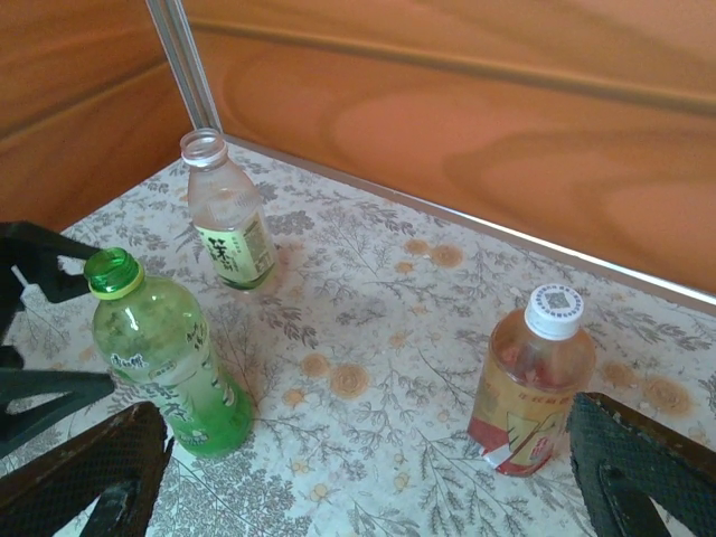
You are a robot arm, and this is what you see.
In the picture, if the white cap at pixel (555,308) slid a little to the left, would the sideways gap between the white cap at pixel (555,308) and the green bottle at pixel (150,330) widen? no
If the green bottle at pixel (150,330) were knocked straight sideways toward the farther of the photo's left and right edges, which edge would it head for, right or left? right
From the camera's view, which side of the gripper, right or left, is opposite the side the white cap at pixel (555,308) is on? left
